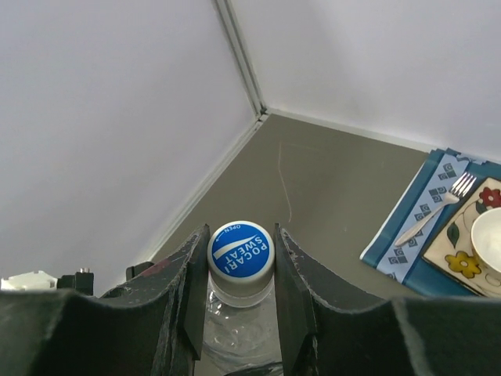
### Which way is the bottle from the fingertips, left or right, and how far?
0.1 in to the right

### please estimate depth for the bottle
4.8 in

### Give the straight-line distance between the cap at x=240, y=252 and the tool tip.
1.0 in

